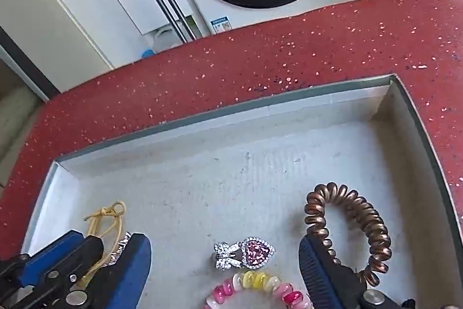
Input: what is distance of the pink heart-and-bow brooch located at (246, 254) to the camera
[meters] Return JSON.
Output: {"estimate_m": 0.152}
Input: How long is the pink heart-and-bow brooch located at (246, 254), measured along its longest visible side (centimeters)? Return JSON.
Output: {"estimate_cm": 3.3}
